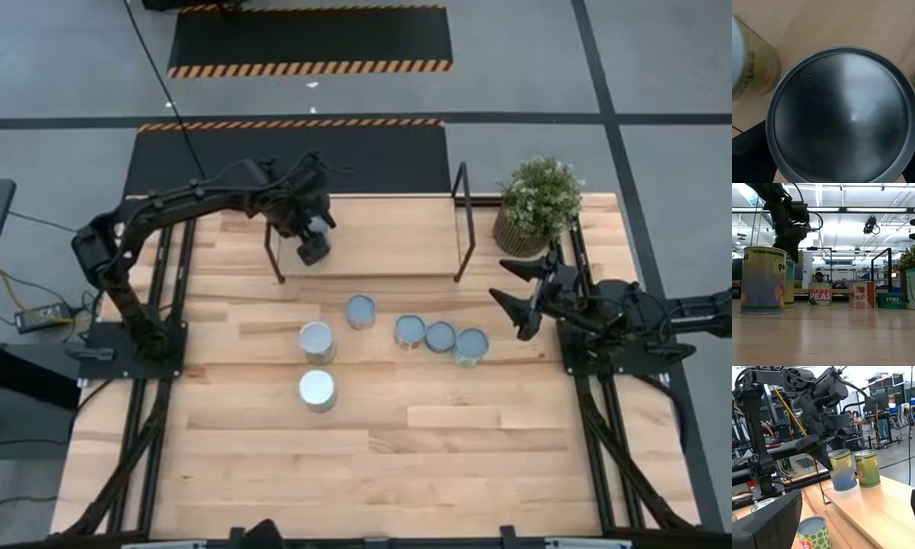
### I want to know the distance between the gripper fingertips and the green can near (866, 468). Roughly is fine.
40 cm

